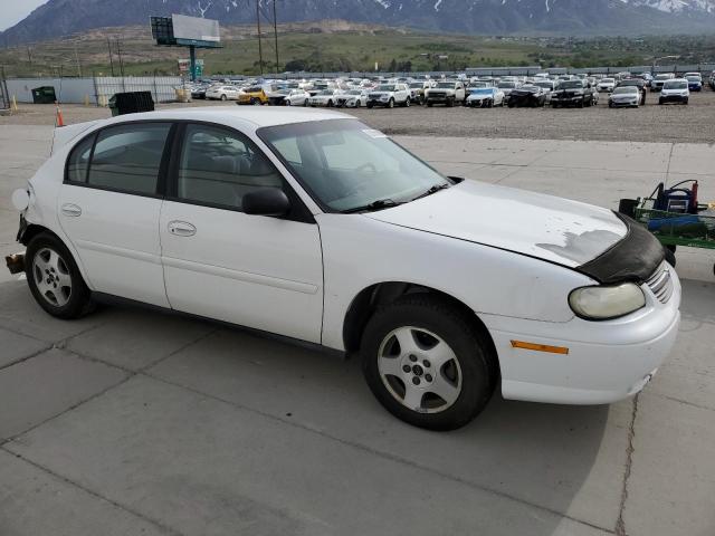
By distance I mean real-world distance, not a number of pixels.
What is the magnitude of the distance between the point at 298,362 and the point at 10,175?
10608 mm

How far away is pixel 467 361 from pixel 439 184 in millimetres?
1463

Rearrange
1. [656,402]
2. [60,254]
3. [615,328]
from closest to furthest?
1. [615,328]
2. [656,402]
3. [60,254]

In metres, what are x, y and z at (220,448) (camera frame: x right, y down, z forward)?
(-0.70, 0.92, 3.13)

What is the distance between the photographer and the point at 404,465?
2.98 m

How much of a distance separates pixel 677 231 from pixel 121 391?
4600 millimetres

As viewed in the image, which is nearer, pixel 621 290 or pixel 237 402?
pixel 621 290

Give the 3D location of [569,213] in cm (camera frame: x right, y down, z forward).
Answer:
(127, -33, 371)

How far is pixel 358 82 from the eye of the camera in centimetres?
6706

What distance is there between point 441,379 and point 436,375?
0.11 feet

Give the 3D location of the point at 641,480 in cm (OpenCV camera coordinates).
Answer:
(132, 99, 287)

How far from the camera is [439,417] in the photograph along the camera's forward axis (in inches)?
124

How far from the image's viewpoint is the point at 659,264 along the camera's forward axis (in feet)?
10.8

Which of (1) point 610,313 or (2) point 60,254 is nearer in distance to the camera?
(1) point 610,313

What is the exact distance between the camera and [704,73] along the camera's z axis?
7675 centimetres

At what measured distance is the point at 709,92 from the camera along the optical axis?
47.9 meters

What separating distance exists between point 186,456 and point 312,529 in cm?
84

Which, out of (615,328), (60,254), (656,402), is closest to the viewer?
(615,328)

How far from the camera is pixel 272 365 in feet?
13.1

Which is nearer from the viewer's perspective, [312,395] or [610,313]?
[610,313]

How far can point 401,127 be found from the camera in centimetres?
2272

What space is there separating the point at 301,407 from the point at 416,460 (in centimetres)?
80

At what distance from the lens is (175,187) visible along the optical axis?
3824mm
